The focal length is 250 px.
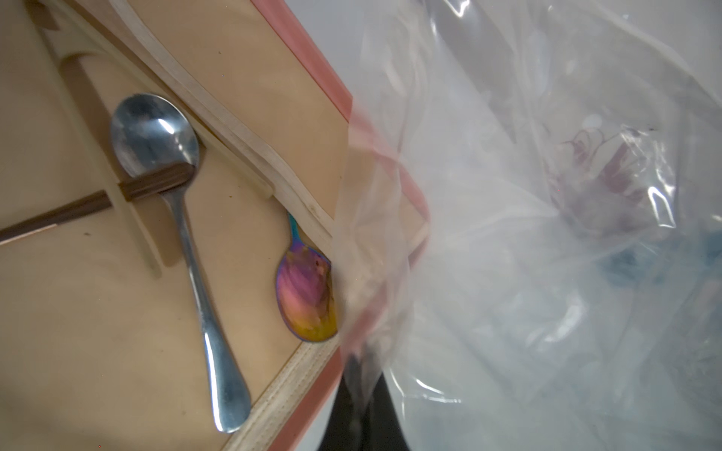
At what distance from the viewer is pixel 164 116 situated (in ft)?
0.42

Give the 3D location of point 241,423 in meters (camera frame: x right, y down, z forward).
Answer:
(-0.062, 0.101, 0.134)

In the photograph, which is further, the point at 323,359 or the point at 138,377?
the point at 323,359

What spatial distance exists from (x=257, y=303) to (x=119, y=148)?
0.325ft

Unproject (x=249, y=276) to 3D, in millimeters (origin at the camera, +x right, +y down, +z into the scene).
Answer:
(-64, 31, 147)

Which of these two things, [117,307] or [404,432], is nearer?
[117,307]

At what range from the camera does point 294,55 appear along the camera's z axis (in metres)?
0.18

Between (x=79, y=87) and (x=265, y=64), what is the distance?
93 mm

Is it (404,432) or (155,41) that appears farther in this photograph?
(404,432)

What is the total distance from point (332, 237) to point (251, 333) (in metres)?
0.07

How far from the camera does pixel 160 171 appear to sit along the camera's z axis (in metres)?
0.13

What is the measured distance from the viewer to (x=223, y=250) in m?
0.14

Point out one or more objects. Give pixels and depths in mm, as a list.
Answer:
- iridescent spoon (308, 297): 149 mm
- pink tray (324, 74): 186 mm
- steel spoon (187, 254): 133 mm

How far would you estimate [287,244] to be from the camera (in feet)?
0.52

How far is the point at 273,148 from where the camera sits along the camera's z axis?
16.2cm

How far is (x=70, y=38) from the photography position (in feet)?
0.40

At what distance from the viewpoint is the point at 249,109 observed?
15.8 cm

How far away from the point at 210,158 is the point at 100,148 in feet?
0.15
